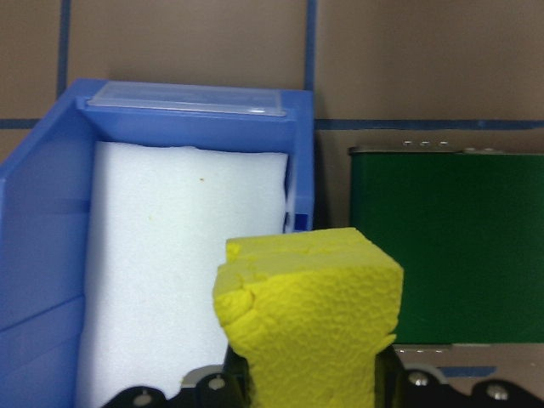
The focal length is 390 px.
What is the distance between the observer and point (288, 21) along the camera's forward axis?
1.232 ft

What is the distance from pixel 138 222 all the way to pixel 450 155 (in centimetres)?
27.0

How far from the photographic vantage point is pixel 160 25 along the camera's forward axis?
37.7cm

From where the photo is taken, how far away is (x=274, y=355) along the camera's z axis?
12.7cm

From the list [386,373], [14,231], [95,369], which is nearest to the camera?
[386,373]

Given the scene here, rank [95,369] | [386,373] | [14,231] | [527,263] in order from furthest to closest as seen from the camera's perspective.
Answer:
[95,369] > [527,263] > [14,231] > [386,373]

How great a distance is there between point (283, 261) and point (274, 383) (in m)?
0.040

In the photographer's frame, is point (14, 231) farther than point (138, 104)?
No

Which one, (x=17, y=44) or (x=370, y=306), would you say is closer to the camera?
(x=370, y=306)

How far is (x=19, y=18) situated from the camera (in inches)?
14.94

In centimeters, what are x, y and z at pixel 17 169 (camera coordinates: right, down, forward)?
(-17.3, -2.3, 26.3)

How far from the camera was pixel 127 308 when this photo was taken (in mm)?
349

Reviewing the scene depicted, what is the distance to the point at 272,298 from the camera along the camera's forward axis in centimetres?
12.4

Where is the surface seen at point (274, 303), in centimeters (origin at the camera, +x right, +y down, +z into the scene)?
(0.0, 3.1, 12.4)

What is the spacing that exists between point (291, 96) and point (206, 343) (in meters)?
0.232

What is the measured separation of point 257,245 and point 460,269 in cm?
22.4

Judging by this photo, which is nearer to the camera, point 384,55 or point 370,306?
point 370,306

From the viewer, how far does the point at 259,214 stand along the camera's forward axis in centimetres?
34.8

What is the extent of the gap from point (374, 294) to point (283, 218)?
0.225 meters

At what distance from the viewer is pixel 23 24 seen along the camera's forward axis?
1.245ft

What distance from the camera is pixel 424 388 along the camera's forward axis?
0.350ft

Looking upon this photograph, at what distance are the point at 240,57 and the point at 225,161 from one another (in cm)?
10.7

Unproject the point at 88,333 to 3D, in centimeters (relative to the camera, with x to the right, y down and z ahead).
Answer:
(-16.6, 11.5, 35.0)
